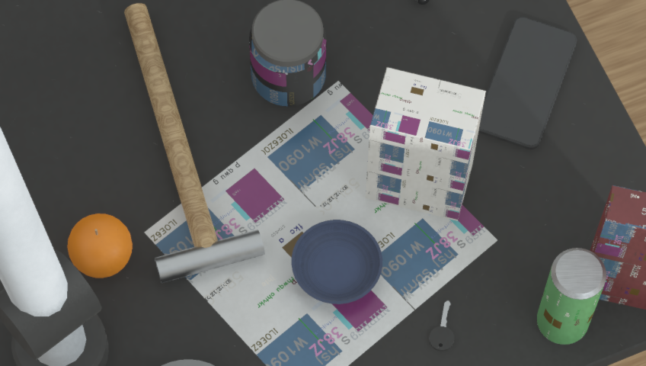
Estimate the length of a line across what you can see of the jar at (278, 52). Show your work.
Actual span ≈ 7.8 cm
Opposite edges: (250, 52), (325, 52)
Span in the image = 325 - 250 = 75 px
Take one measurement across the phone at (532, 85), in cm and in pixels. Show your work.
Actual span ≈ 7.2 cm
Opposite edges: (494, 71), (557, 94)
Span in the image = √((557 - 494)² + (94 - 71)²) = 67 px
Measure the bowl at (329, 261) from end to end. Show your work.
Actual span ≈ 9.2 cm
Opposite edges: (292, 261), (382, 261)
Span in the image = 382 - 292 = 90 px
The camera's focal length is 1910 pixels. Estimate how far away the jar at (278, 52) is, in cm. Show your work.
Depth = focal length · actual span / span in the image = 1910 · 7.8 / 75 = 198.6 cm
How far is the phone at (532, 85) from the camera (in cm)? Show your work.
Depth = focal length · actual span / span in the image = 1910 · 7.2 / 67 = 205.3 cm
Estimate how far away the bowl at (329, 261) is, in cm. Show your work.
Depth = focal length · actual span / span in the image = 1910 · 9.2 / 90 = 195.2 cm
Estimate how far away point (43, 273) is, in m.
1.723
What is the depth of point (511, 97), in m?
2.051
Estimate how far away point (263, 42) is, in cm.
197.1
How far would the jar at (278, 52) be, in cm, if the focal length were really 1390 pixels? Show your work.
Depth = focal length · actual span / span in the image = 1390 · 7.8 / 75 = 144.6 cm
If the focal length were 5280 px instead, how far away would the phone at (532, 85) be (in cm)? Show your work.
Depth = focal length · actual span / span in the image = 5280 · 7.2 / 67 = 567.4 cm
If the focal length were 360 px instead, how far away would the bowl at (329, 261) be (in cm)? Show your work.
Depth = focal length · actual span / span in the image = 360 · 9.2 / 90 = 36.8 cm
